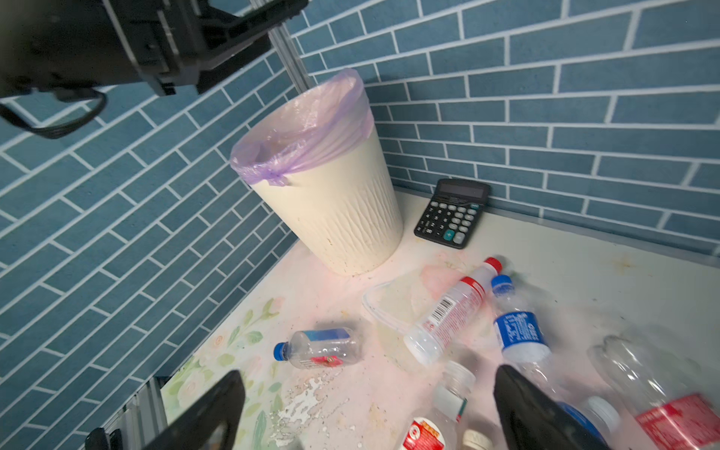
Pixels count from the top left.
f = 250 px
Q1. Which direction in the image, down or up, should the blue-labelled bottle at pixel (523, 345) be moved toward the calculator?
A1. up

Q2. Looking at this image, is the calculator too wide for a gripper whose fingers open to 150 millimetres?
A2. No

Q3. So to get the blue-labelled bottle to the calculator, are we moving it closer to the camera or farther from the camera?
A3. farther

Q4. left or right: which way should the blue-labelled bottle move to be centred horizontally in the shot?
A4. left

